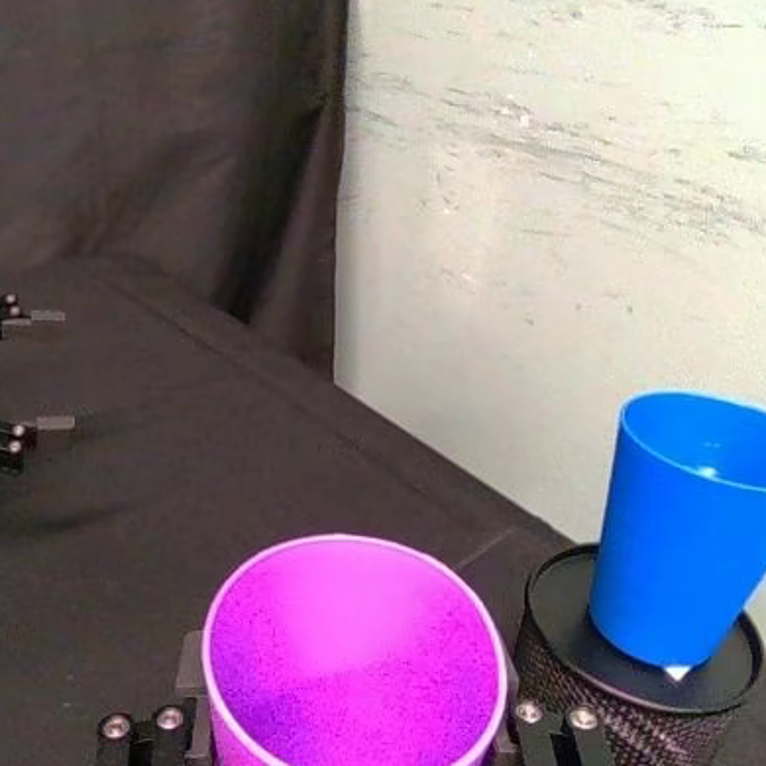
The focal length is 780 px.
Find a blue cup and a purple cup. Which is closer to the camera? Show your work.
Blue cup: at (715, 507), depth ≈ 22.6 cm
Purple cup: at (354, 658), depth ≈ 16.1 cm
Comparison: 16.1 < 22.6
Closer to the camera: purple cup
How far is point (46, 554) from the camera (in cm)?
44.1
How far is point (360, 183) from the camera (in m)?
0.98
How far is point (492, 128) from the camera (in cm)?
78.5
